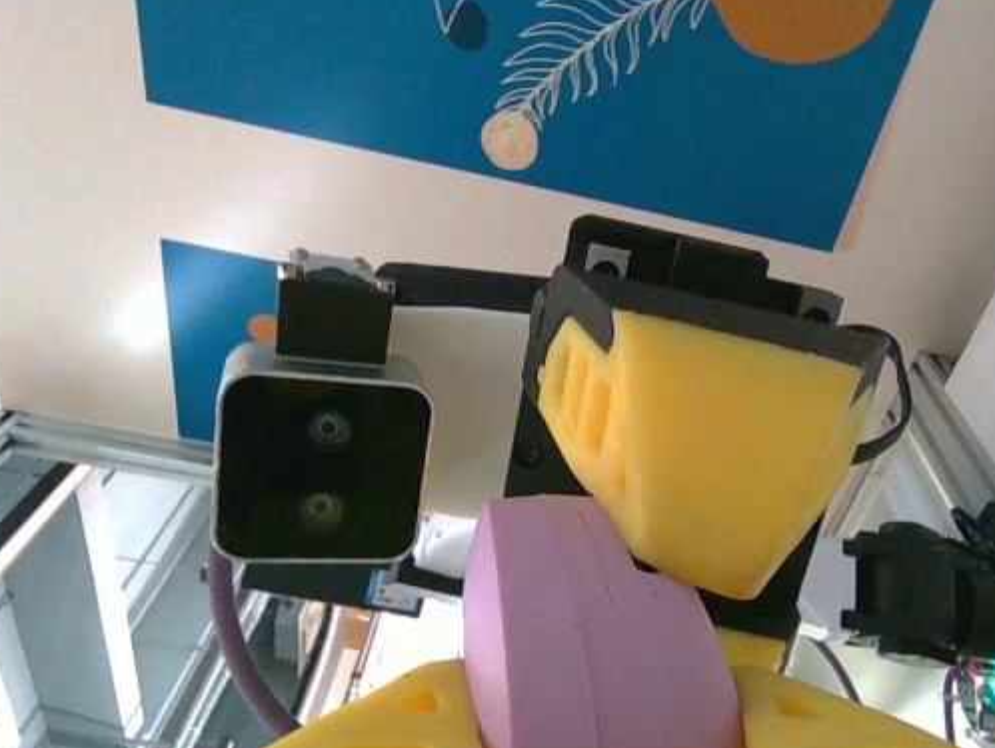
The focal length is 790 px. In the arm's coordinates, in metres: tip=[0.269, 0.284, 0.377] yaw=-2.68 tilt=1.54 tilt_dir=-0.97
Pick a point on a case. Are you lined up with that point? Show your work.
Case: pixel (602, 727)
Where the gripper would land if lowered straight down: right of the picture
Error right in the picture ≈ 0.017 m (measured in the arm's xy plane; from this camera angle, the point appears left of the landing spot)
Error up in the picture ≈ -0.014 m
Picture right, in the arm's axes = (cos(yaw), sin(yaw)) = (cos(-2.68), sin(-2.68)) = (-0.895, -0.445)
Picture up, in the arm's axes = (-sin(yaw), cos(yaw)) = (0.445, -0.895)
Move = error right × picture right + error up × picture up = 0.017 × (-0.895, -0.445) + (-0.014) × (0.445, -0.895) = (-0.021, 0.005) m
Target = tip + move = (0.269, 0.284) + (-0.021, 0.005) = (0.248, 0.289) m
Length of the move = √((-0.021)² + 0.005²) = 0.022 m
Lined up (within 0.02 m)? 0.022 ≥ 0.02, so no
